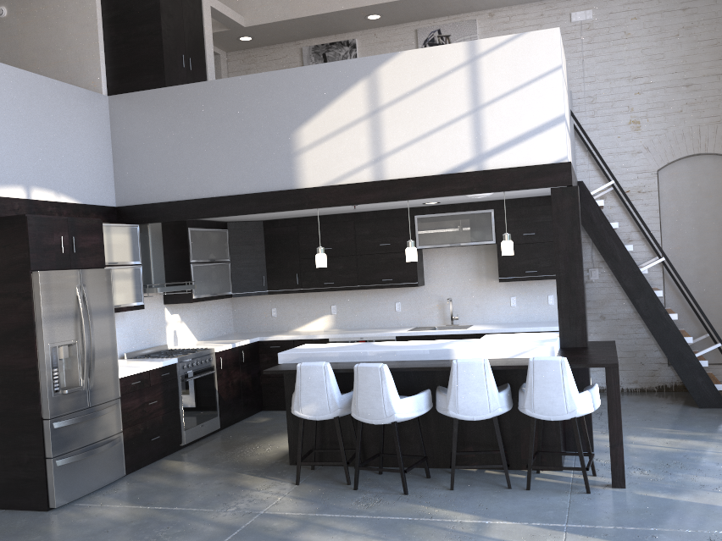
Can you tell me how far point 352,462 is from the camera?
20.3 feet

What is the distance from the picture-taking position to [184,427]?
7.22 meters

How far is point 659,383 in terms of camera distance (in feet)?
28.0

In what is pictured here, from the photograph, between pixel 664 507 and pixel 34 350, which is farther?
pixel 34 350

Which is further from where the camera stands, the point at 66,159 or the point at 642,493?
the point at 66,159

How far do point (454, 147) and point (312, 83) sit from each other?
4.76 feet

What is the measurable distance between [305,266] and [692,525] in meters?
5.54

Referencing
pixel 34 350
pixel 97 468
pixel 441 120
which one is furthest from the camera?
pixel 441 120

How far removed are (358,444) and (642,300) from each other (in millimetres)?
3733

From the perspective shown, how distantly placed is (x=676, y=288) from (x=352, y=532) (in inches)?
216

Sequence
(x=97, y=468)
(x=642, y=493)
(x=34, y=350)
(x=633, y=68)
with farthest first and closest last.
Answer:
(x=633, y=68)
(x=97, y=468)
(x=34, y=350)
(x=642, y=493)

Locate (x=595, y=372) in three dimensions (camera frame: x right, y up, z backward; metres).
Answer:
(2.73, -1.20, -8.75)

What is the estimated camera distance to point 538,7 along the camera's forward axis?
29.0ft

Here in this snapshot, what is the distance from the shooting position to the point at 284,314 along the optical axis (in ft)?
31.2

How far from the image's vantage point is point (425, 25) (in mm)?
9251

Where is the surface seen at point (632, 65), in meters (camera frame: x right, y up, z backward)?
(3.08, 2.32, -8.54)

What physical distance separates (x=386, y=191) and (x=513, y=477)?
2627 mm

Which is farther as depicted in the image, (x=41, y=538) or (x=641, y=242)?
(x=641, y=242)

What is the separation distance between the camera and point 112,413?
243 inches

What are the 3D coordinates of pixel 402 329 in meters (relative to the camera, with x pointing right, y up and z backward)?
(0.48, -0.68, -8.62)

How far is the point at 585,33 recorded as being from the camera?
8690mm

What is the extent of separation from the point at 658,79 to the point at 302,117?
14.0 feet

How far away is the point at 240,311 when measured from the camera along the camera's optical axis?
9689mm
